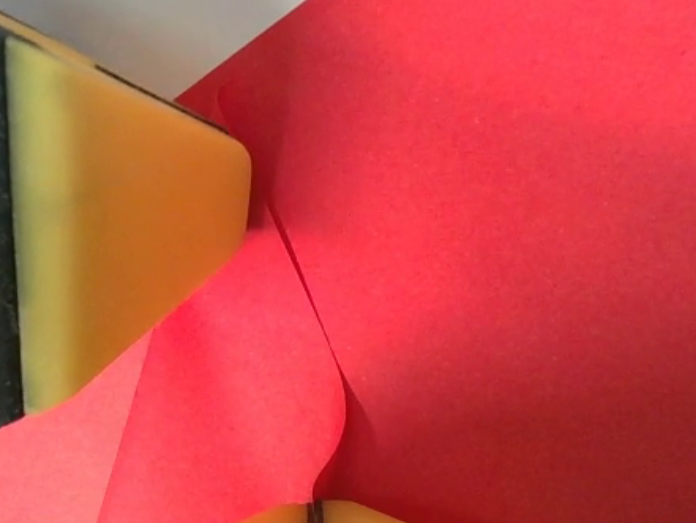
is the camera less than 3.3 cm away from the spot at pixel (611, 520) No
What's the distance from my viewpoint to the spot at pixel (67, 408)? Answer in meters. About 0.111 m
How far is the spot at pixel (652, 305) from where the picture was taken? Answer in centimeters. About 7.5 cm
